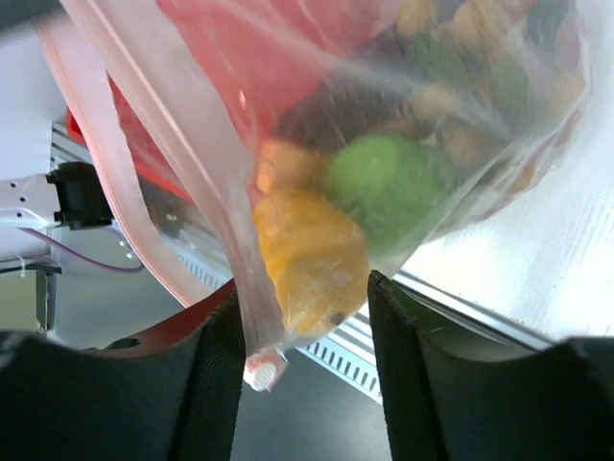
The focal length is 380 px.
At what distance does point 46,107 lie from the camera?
708mm

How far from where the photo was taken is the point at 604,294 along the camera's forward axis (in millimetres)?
310

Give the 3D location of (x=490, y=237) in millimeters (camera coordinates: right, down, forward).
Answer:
(175, 17, 354)

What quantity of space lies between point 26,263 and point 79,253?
0.124m

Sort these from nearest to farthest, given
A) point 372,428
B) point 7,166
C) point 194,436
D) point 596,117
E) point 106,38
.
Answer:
point 194,436 → point 106,38 → point 596,117 → point 372,428 → point 7,166

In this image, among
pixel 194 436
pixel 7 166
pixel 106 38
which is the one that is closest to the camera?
pixel 194 436

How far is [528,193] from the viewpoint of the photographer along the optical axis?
33.4cm

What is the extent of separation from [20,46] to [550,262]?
0.856m

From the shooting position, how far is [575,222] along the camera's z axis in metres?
0.316

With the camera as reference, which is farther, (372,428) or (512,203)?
(372,428)

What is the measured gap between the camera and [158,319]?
626 mm

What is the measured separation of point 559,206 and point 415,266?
0.144 m

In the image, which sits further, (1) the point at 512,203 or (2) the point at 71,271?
(2) the point at 71,271

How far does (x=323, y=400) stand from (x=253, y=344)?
0.396 meters

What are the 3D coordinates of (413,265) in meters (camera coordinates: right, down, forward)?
(0.111, 0.049, 0.397)

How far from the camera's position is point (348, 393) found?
451 millimetres

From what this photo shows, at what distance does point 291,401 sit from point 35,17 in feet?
1.654

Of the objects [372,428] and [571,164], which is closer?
[571,164]

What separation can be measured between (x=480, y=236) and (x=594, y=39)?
0.185 meters

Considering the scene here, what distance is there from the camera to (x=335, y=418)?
46.6cm

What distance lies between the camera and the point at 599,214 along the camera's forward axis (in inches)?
12.09

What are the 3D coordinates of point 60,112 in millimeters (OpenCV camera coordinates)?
(-503, -214, 734)

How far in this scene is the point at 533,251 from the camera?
1.100 feet
